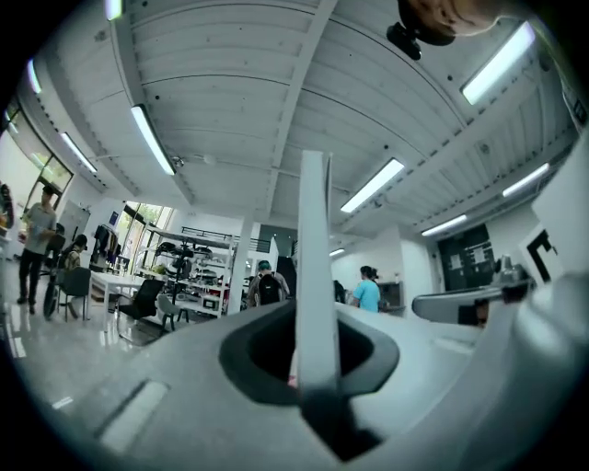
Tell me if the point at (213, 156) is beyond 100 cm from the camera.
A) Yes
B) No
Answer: A) Yes
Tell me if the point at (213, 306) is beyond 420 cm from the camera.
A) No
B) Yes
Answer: A) No
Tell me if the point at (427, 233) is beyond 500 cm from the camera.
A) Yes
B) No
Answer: B) No
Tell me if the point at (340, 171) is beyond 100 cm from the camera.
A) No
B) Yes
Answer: B) Yes
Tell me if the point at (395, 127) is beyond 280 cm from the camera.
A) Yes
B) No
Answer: B) No
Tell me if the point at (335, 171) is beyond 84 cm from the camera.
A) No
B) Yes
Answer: B) Yes
